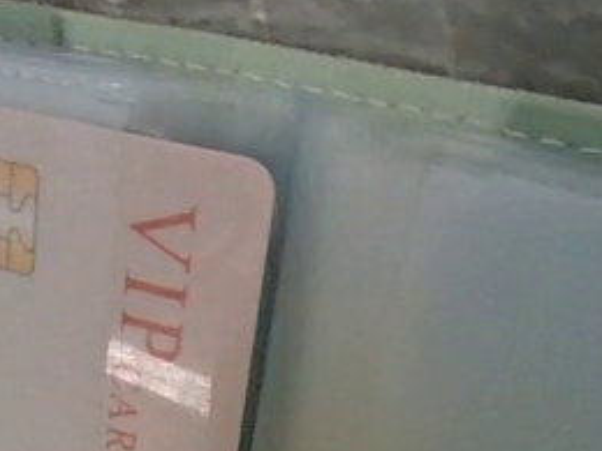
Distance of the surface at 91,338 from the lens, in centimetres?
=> 9.3 centimetres
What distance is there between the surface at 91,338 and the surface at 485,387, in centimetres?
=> 4.0 centimetres
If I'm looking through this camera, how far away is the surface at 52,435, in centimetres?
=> 9.8 centimetres
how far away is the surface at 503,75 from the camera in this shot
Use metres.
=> 0.080 metres
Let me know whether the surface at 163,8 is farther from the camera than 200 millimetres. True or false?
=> false
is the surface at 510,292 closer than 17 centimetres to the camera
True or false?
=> true
